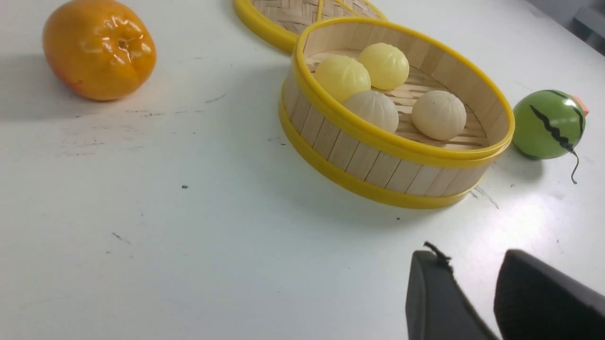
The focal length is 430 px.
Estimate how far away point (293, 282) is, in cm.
29.0
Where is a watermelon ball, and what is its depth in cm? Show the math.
Position in the image: (549, 112)
Edges: (548, 158), (550, 89)
Apparent size = √((550 - 548)² + (158 - 89)²) = 69 px
Actual size ≈ 7.5 cm
Depth = focal length · actual size / apparent size = 430 · 7.5 / 69 = 46.7 cm
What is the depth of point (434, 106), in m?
0.40
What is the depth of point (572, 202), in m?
0.46
